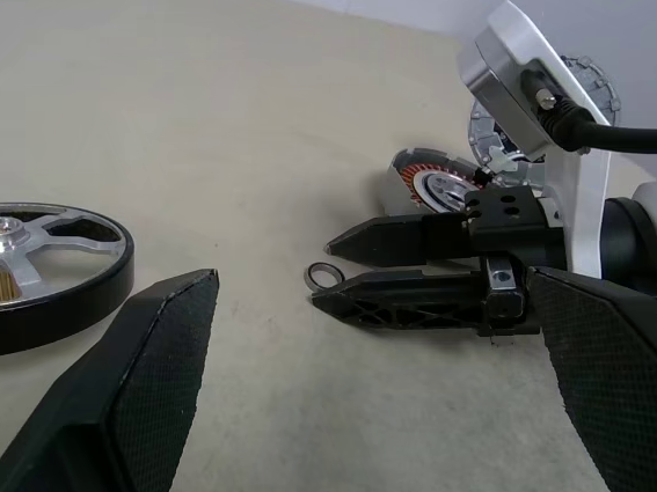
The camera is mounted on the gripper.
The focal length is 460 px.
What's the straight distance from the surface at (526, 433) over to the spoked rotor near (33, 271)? 0.185 m
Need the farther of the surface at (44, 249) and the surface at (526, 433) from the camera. the surface at (526, 433)
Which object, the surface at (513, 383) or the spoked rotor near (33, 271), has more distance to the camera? the surface at (513, 383)
